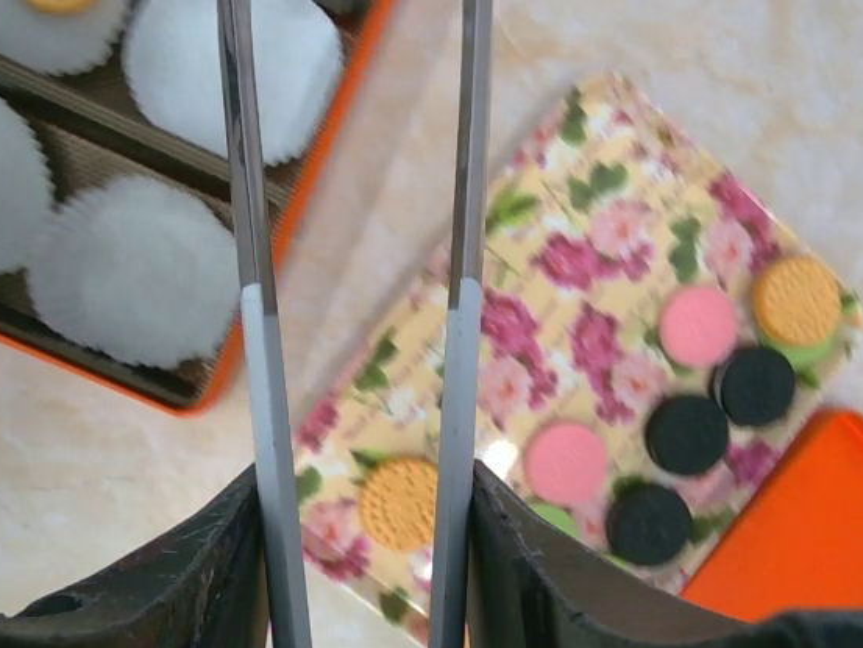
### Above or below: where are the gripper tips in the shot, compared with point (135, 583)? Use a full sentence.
In the shot, the gripper tips are above point (135, 583).

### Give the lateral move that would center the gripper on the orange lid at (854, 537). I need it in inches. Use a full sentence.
The lateral move that lines the hand up with the orange lid at (854, 537) is 10.9 in to the right.

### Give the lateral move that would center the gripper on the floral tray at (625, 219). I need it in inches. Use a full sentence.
The lateral move that lines the hand up with the floral tray at (625, 219) is 5.2 in to the right.

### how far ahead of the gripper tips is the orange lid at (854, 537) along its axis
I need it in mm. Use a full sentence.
To be level with the orange lid at (854, 537), the gripper must still advance 101 mm.

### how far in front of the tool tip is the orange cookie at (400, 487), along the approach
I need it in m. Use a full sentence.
The remaining forward travel before the fingers are even with the orange cookie at (400, 487) is 0.099 m.

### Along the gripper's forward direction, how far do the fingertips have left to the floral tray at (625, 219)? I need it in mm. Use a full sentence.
To be level with the floral tray at (625, 219), the gripper must still advance 220 mm.

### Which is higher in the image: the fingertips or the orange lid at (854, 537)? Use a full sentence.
In the image, the fingertips appear higher than the orange lid at (854, 537).

